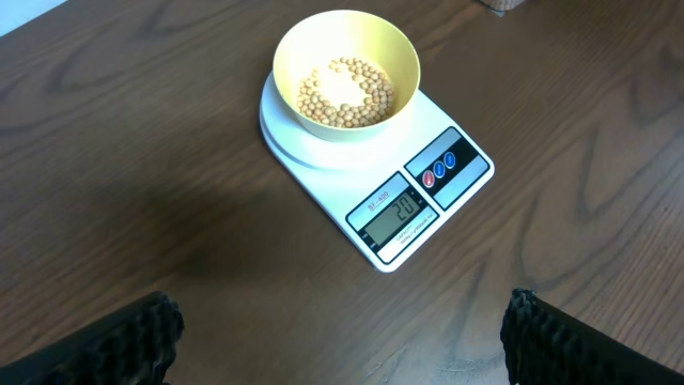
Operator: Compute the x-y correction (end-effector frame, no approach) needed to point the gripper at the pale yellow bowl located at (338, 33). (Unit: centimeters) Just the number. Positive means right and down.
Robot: (-0.6, -6.4)
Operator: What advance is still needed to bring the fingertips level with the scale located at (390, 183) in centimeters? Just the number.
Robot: 21.2
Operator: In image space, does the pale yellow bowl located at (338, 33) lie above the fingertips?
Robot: yes
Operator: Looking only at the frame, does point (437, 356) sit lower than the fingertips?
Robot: yes
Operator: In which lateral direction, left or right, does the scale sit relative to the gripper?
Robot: right
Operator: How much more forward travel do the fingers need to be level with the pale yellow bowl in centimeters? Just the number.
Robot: 27.3
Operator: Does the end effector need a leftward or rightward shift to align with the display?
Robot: right
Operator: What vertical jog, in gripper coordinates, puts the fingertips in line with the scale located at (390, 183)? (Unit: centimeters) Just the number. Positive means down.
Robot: 5.7
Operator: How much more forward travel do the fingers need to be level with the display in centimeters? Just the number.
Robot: 19.6
